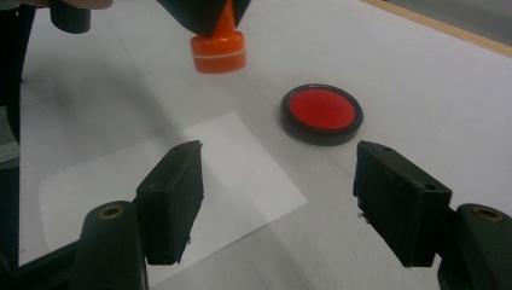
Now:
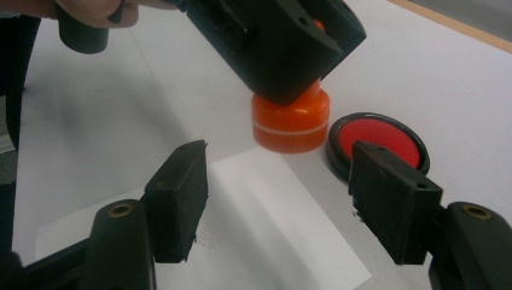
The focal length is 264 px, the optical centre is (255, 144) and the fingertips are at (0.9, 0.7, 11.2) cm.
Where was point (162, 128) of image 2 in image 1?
[144, 107]
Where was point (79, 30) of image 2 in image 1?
[67, 12]
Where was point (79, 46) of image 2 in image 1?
[68, 27]
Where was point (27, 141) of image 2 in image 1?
[27, 121]
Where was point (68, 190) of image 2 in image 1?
[64, 155]
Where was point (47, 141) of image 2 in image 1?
[45, 120]
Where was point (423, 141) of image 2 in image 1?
[360, 105]
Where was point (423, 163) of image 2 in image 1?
[356, 119]
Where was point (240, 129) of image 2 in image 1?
[209, 104]
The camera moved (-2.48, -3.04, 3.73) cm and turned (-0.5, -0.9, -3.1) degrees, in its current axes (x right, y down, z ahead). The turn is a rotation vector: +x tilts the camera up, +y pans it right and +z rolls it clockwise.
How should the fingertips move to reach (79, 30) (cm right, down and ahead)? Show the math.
Same point in image 1: (67, 12)
Lens distortion: small, but the point shifts too little to triangulate reliably
Depth by eye ≈ 13.1 cm
Right of the camera ≈ -8.9 cm
Down from the camera ≈ -5.7 cm
Offset = (right, down, depth) - fingertips = (-8.9, -5.7, 13.1) - (0.9, 0.7, 11.2) = (-9.8, -6.4, 1.9) cm
Between the fingers? no
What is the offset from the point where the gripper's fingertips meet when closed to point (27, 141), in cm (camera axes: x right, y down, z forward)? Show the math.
Same point in image 1: (27, 121)
Lens distortion: small
Corrected for the turn = (27, 121) rotated by (0.5, 0.9, 3.1) degrees = (36, 107)
Shift in y = 107 - 141 = -34 px
Pixels from centre = 107 - 144 = -37 px
Depth = (focal length * move down - pixels from centre * move ahead) / shift = (264 * (-3.04) - (-37) * 3.73) / (-34) = (-802.56 - (-138.01)) / (-34) = -664.55 / (-34) = 19.5 cm
Right of the camera ≈ -17.1 cm
Down from the camera ≈ -0.2 cm
Offset = (right, down, depth) - fingertips = (-17.1, -0.2, 19.5) - (0.9, 0.7, 11.2) = (-18.0, -0.9, 8.3) cm
Between the fingers? no
